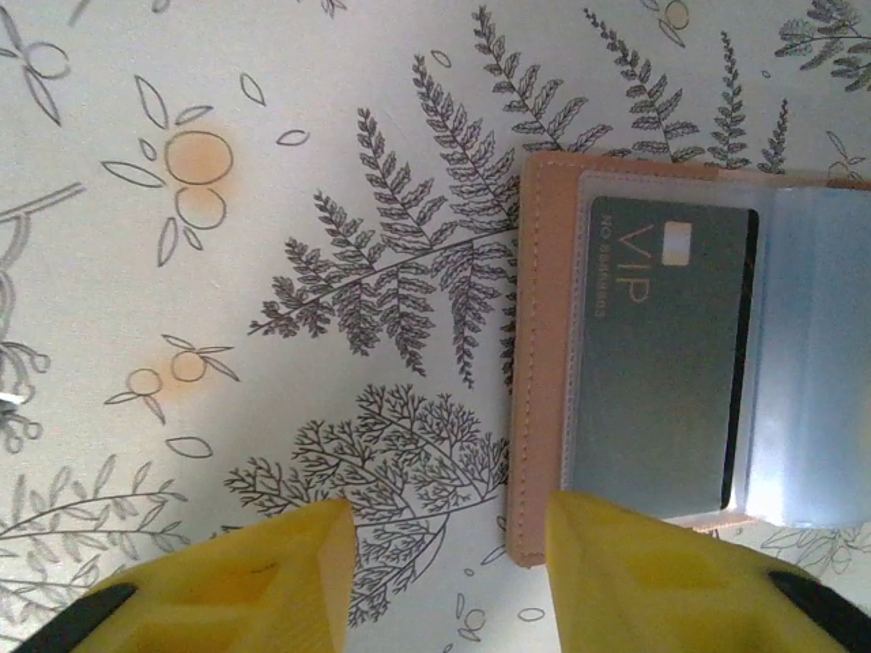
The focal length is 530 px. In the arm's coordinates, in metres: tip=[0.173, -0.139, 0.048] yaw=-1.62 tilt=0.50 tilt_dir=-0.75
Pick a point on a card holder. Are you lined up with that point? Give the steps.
Card holder: pixel (658, 347)
Where the gripper would land: (399, 459)
Offset right in the picture ~ 0.068 m
Offset up in the picture ~ 0.024 m
Picture right, in the arm's axes = (cos(yaw), sin(yaw)) = (cos(-1.62), sin(-1.62)) = (-0.049, -0.999)
Picture up, in the arm's axes = (-sin(yaw), cos(yaw)) = (0.999, -0.049)
Move = offset right * picture right + offset up * picture up = 0.068 * (-0.049, -0.999) + 0.024 * (0.999, -0.049) = (0.021, -0.069) m
Target = tip + move = (0.173, -0.139) + (0.021, -0.069) = (0.194, -0.208) m
Length of the move = sqrt(0.021**2 + (-0.069)**2) = 0.072 m
Lined up (within 0.02 m)? 0.072 >= 0.02, so no
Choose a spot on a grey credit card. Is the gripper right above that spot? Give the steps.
Grey credit card: pixel (670, 264)
Where the gripper would land: (399, 459)
Offset right in the picture ~ 0.071 m
Offset up in the picture ~ 0.047 m
Picture right, in the arm's axes = (cos(yaw), sin(yaw)) = (cos(-1.62), sin(-1.62)) = (-0.049, -0.999)
Picture up, in the arm's axes = (-sin(yaw), cos(yaw)) = (0.999, -0.049)
Move = offset right * picture right + offset up * picture up = 0.071 * (-0.049, -0.999) + 0.047 * (0.999, -0.049) = (0.043, -0.073) m
Target = tip + move = (0.173, -0.139) + (0.043, -0.073) = (0.216, -0.212) m
Length of the move = sqrt(0.043**2 + (-0.073)**2) = 0.085 m
Lined up (within 0.02 m)? 0.085 >= 0.02, so no
